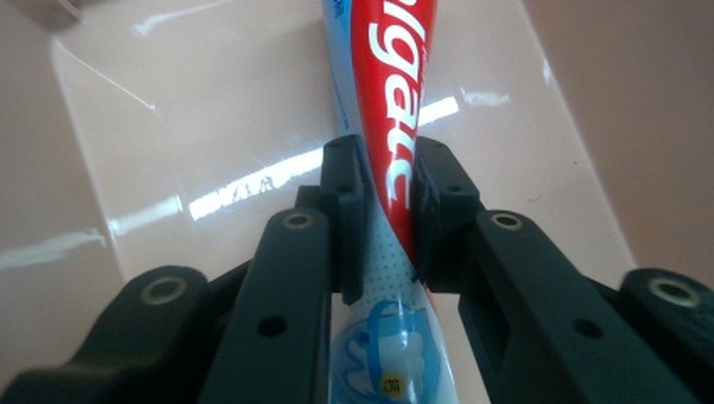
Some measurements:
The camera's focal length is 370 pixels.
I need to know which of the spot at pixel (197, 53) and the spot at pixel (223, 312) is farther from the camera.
the spot at pixel (197, 53)

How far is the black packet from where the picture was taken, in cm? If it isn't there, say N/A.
N/A

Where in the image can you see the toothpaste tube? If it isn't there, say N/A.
(388, 159)

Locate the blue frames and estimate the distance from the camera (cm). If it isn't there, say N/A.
N/A

